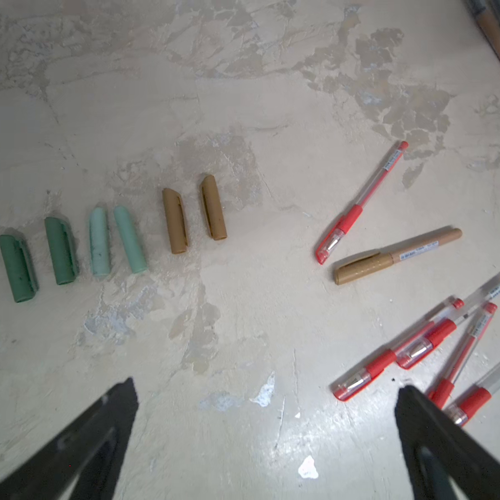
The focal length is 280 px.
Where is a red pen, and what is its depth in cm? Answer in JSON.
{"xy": [346, 221], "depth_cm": 27.2}
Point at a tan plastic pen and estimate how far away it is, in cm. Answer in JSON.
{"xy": [379, 261], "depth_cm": 26.6}
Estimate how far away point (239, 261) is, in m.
0.268
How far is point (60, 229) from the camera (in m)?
0.251
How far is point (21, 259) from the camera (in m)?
0.247
